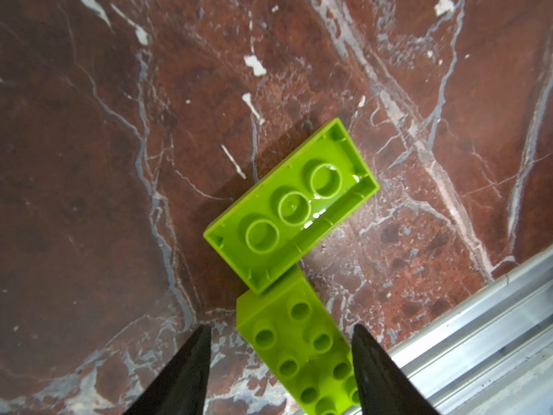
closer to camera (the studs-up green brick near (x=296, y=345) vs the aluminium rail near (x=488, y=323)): studs-up green brick
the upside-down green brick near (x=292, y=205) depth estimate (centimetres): 9.4
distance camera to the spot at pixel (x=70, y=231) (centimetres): 9.1
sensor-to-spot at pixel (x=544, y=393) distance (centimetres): 14.8
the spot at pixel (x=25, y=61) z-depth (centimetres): 8.0
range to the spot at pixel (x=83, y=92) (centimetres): 8.4
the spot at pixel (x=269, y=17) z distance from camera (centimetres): 8.8
